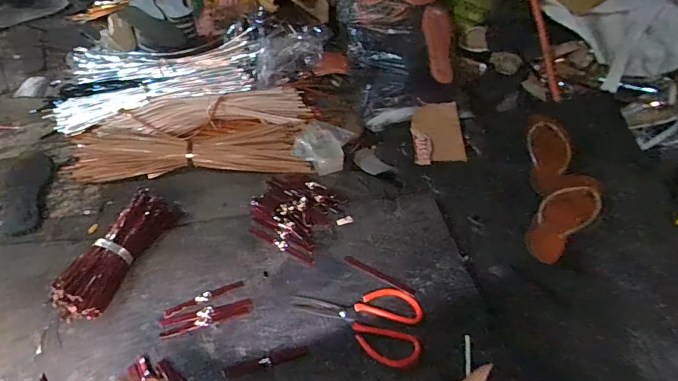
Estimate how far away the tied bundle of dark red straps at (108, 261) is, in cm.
78.3
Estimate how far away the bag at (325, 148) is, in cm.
101.5
